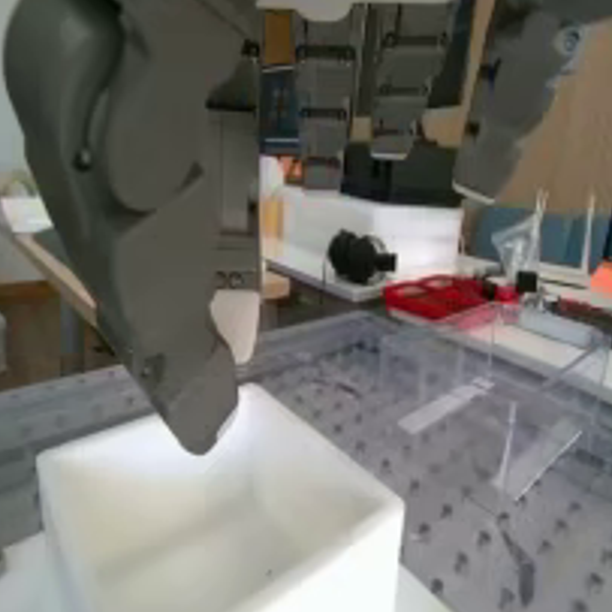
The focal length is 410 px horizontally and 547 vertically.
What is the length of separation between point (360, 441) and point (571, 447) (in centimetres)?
16.7

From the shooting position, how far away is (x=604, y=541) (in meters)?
0.240

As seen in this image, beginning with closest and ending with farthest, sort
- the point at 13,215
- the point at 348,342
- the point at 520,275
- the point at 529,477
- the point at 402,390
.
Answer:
the point at 529,477 → the point at 402,390 → the point at 348,342 → the point at 520,275 → the point at 13,215

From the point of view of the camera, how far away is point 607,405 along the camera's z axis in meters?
0.608

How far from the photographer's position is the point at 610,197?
7.741 feet

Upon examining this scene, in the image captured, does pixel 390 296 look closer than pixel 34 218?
Yes

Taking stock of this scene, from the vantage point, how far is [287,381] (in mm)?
384

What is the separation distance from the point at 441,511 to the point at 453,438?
54 millimetres

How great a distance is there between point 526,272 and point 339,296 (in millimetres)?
475

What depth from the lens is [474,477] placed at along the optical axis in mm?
275

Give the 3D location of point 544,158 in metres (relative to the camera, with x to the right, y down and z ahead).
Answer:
(1.521, -0.712, 2.617)

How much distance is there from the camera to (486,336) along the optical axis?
1.264 feet

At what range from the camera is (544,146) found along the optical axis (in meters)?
2.613

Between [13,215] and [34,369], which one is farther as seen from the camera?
[34,369]

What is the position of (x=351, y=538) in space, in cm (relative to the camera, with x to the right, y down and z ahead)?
(1.5, 5.9, 14.0)

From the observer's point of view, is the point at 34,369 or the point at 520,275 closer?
the point at 520,275

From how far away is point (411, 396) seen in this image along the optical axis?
319 mm

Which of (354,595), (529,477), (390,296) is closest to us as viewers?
(354,595)

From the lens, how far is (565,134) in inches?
99.03

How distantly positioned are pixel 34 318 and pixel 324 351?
10.210 ft

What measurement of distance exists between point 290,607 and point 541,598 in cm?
15.3

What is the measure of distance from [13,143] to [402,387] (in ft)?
12.396

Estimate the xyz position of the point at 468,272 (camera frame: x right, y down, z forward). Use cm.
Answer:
(52.4, -8.1, 132.7)
